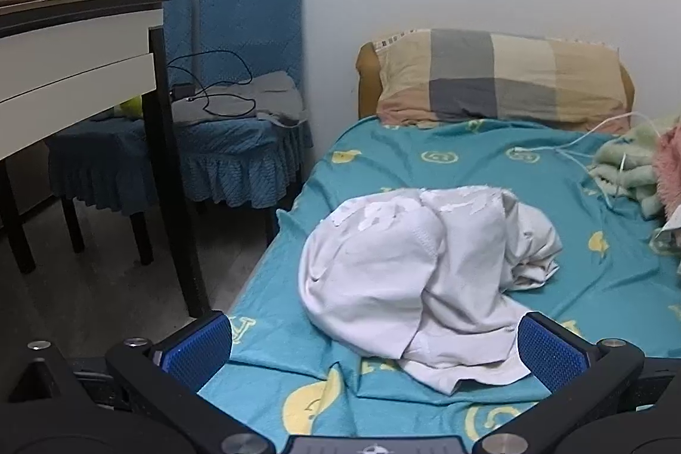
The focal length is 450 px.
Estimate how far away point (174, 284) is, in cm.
117.2
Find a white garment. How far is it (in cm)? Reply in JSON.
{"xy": [402, 274], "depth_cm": 40.3}
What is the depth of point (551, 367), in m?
0.11
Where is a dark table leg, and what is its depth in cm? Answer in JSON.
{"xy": [157, 115], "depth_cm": 80.6}
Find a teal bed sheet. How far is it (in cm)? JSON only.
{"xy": [287, 379], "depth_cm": 38.3}
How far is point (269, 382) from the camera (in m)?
0.38
